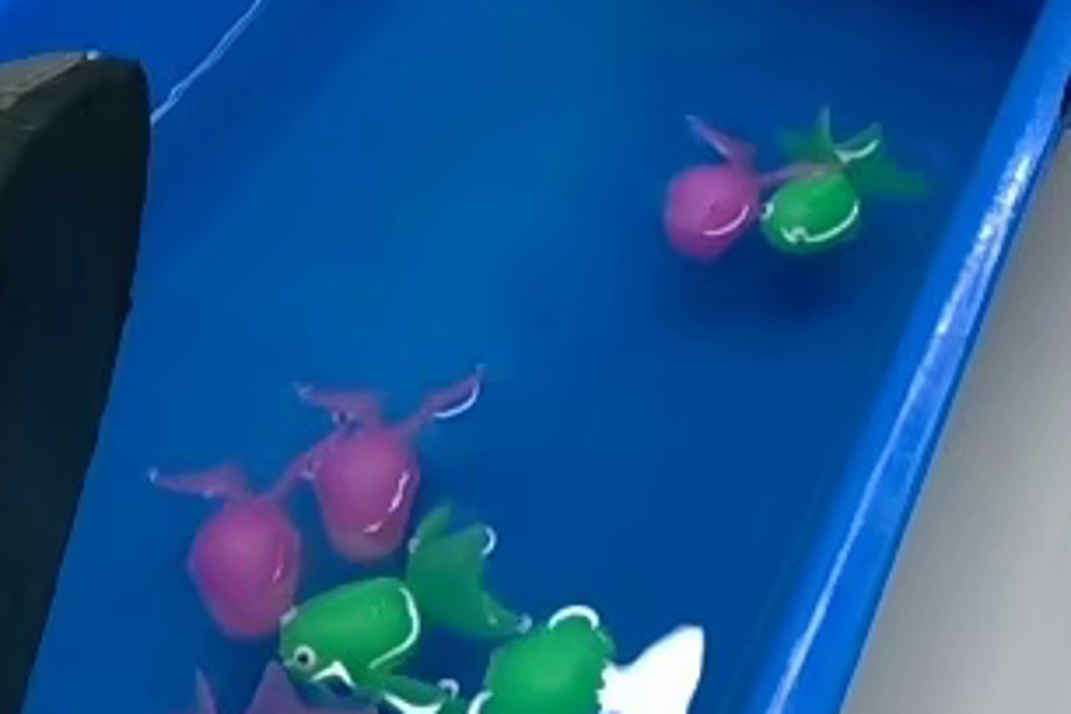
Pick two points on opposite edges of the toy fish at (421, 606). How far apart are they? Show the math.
True size ~ 3.5 cm
Edge pixels: (363, 697), (473, 526)
Apparent size = sqrt((473 - 363)**2 + (697 - 526)**2) = 203 px
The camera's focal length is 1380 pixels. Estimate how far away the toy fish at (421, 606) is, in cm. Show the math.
Depth = focal length * true size / apparent size = 1380 * 3.5 / 203 = 23.8 cm
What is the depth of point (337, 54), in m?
0.343
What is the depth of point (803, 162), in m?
0.301
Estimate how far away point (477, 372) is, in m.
0.270
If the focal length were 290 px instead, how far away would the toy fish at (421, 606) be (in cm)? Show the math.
Depth = focal length * true size / apparent size = 290 * 3.5 / 203 = 5.0 cm
